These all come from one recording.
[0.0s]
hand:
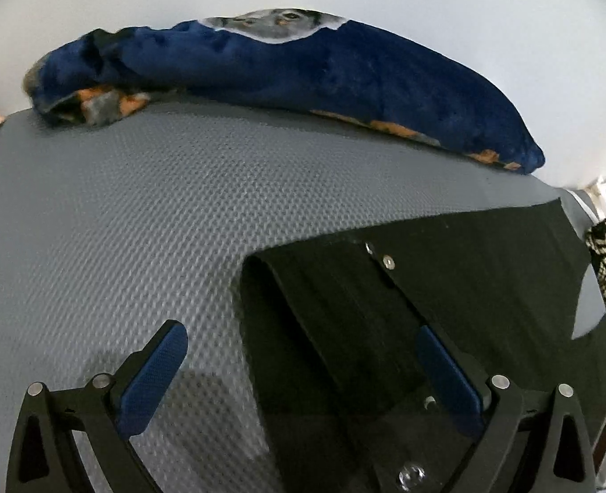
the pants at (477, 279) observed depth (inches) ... 8.2
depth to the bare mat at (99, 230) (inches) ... 5.9
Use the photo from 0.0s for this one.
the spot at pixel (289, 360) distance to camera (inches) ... 5.4
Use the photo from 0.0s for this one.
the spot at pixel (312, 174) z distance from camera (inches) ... 9.0
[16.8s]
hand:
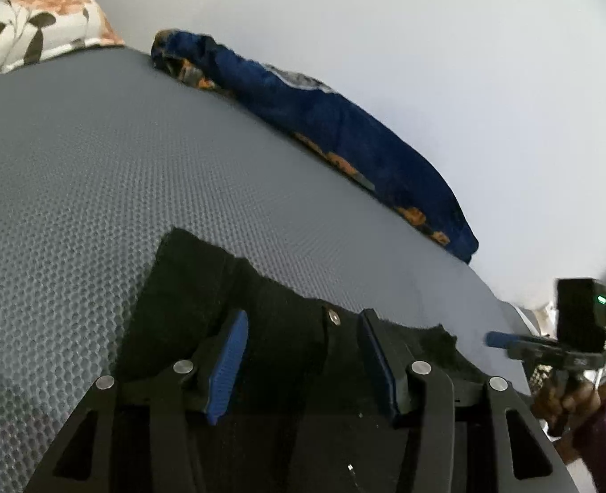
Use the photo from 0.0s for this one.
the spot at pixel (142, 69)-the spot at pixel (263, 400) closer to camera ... spot at pixel (263, 400)
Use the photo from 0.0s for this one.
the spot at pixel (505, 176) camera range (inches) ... 15.0
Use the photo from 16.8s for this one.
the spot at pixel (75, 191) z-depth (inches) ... 5.7
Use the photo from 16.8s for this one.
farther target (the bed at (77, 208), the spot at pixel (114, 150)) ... spot at pixel (114, 150)
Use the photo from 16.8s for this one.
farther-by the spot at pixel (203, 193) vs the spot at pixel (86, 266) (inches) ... 4.2
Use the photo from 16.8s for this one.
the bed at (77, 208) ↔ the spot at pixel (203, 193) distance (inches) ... 4.5
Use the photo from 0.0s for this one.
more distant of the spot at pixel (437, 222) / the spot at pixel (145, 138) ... spot at pixel (437, 222)
